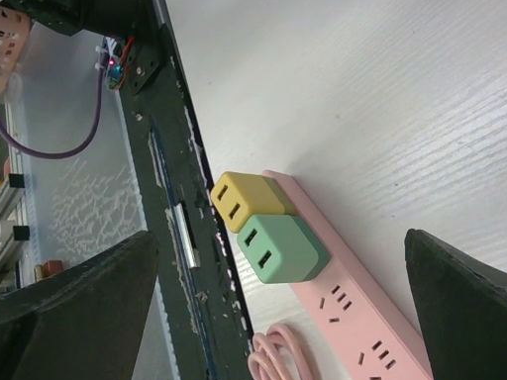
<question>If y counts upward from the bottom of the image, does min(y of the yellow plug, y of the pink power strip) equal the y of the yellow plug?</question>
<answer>no</answer>
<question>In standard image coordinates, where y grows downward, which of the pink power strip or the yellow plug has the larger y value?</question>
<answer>the pink power strip</answer>
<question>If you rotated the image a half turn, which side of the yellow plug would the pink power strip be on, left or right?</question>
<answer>left</answer>
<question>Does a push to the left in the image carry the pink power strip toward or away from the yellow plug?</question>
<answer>toward</answer>
